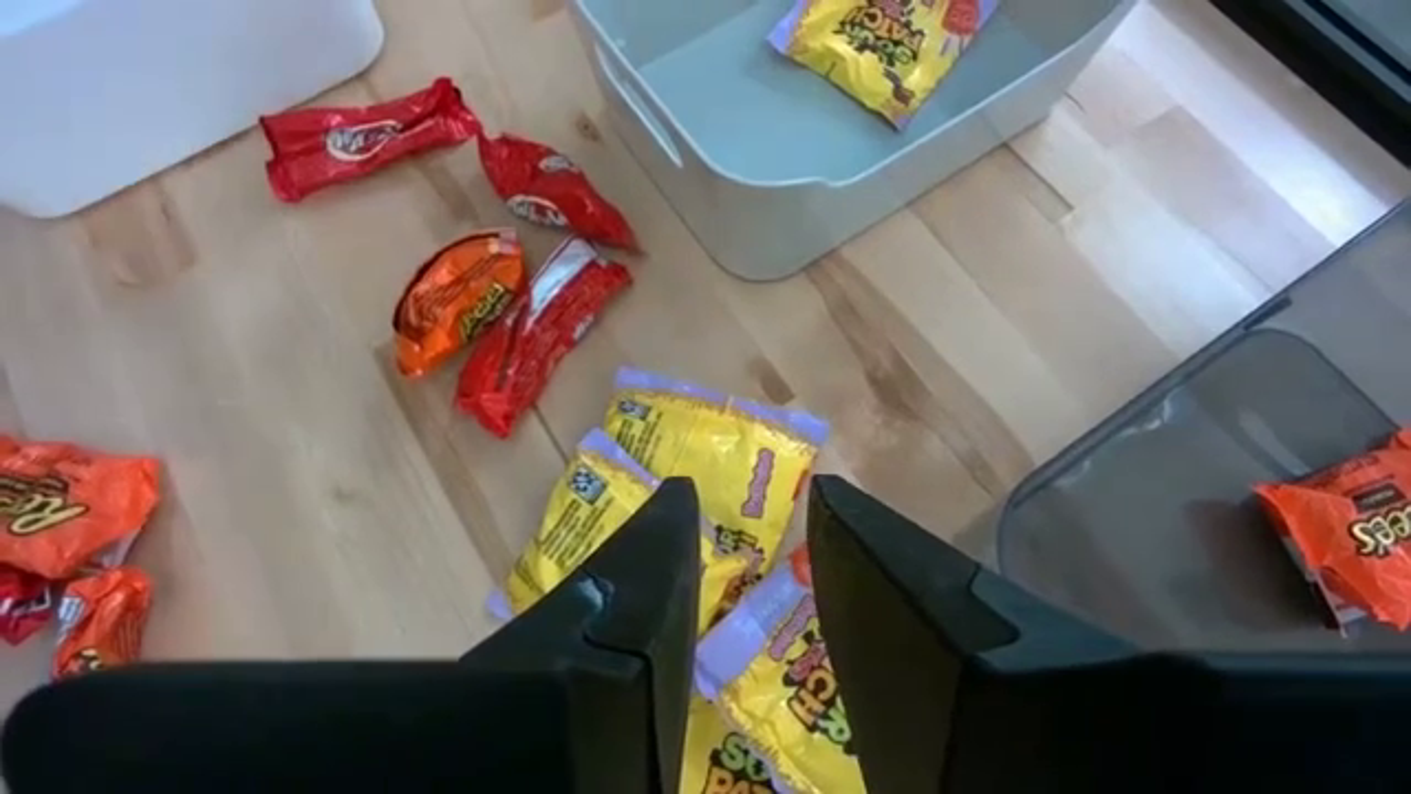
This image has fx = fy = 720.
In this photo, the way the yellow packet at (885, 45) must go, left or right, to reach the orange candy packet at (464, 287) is left.
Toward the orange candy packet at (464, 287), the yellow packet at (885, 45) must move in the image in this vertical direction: down.
